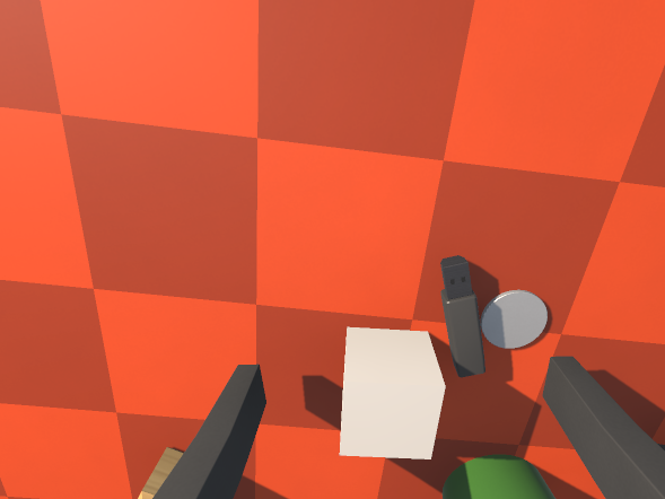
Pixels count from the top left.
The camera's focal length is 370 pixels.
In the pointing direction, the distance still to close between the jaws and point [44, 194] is 12 mm.
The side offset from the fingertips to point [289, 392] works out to 43 mm left.
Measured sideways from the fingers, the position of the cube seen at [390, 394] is 6 mm left.
